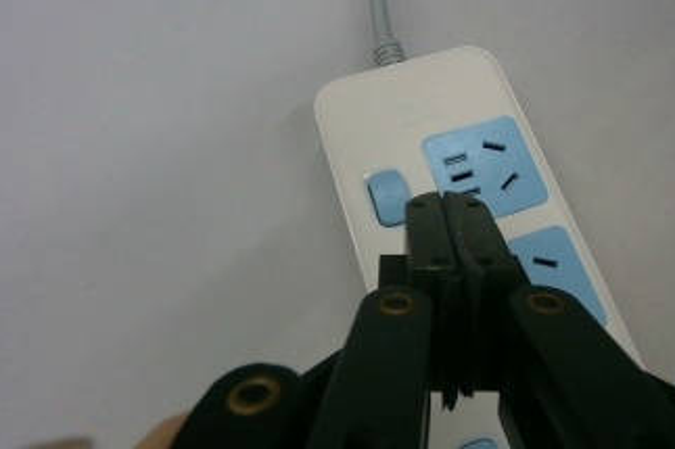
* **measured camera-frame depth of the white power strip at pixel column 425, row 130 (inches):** 6.3
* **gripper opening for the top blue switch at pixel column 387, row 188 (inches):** 0.5
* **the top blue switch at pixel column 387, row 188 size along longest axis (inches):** 0.8
